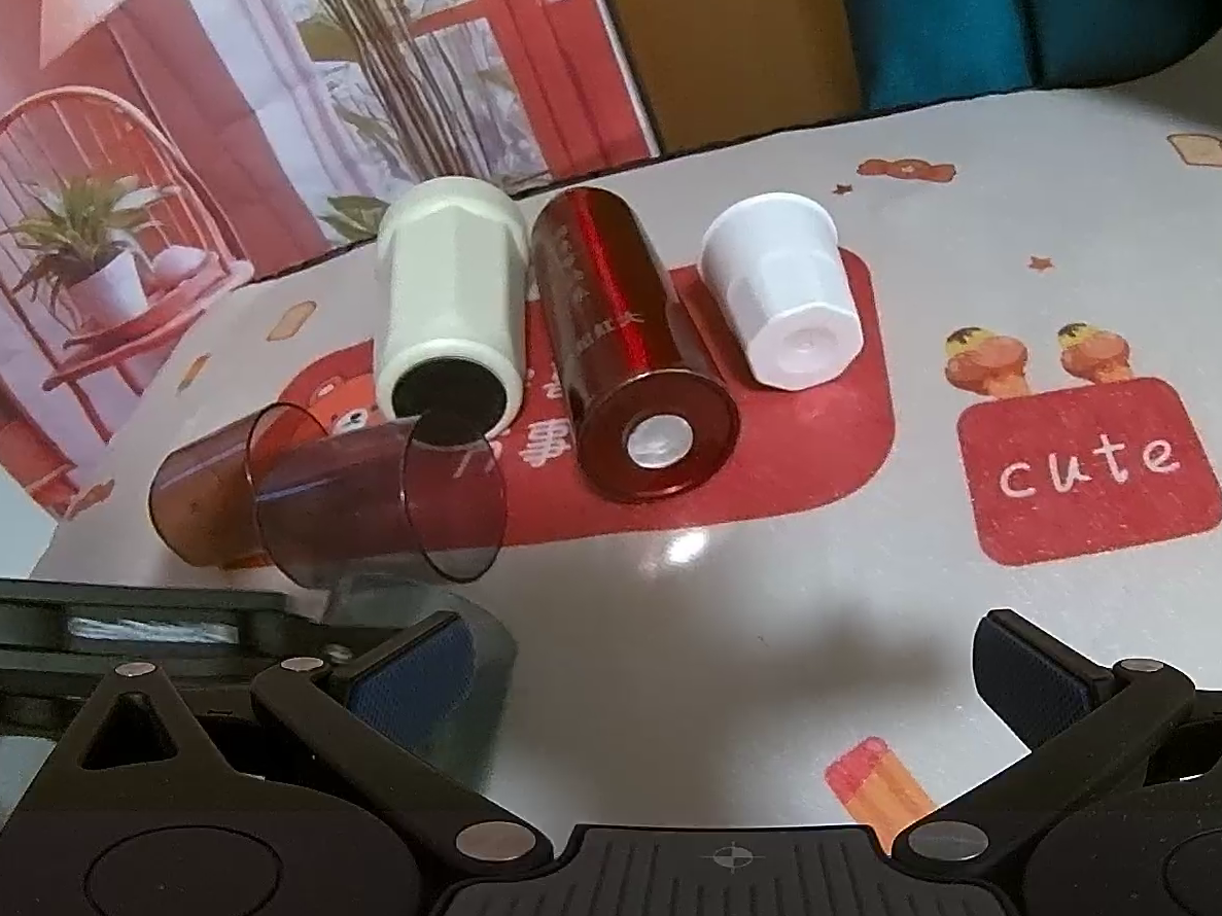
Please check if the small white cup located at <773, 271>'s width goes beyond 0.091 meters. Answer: nope
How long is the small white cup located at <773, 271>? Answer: 0.086 meters
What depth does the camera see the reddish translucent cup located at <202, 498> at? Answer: 0.312 meters
